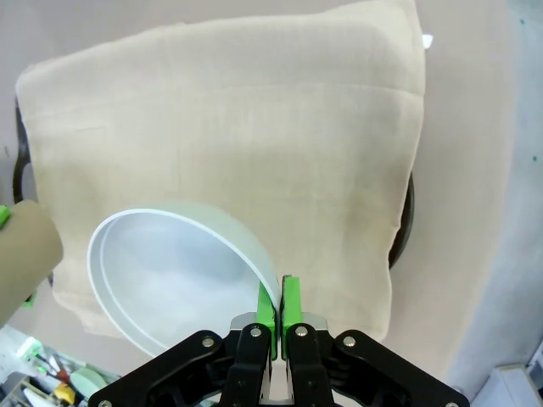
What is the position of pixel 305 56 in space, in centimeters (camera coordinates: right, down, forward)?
(2.5, -11.4, 20.9)

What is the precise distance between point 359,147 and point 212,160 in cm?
12.0

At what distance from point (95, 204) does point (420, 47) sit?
33.7 cm

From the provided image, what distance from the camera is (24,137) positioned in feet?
0.877

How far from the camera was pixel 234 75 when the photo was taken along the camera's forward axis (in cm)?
22.4

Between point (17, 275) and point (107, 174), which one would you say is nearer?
point (17, 275)

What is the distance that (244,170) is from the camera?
9.92 inches

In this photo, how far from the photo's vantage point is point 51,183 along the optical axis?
0.288 metres

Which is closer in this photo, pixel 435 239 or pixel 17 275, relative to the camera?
pixel 17 275

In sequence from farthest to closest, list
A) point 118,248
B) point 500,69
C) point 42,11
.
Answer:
point 42,11
point 500,69
point 118,248

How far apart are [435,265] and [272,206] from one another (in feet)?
0.542

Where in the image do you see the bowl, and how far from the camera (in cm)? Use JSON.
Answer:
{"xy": [170, 271], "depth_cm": 17.9}

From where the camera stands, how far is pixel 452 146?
0.745ft

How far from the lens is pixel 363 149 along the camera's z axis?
0.229 meters

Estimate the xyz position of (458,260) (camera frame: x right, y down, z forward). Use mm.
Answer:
(180, 49, 258)

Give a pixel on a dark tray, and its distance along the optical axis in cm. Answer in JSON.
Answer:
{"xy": [407, 216], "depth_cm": 22.0}

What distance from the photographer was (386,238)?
0.227 m

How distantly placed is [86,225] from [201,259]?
0.207 meters

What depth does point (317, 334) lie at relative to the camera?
0.112m

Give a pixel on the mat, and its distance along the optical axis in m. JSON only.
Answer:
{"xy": [238, 127], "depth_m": 0.242}
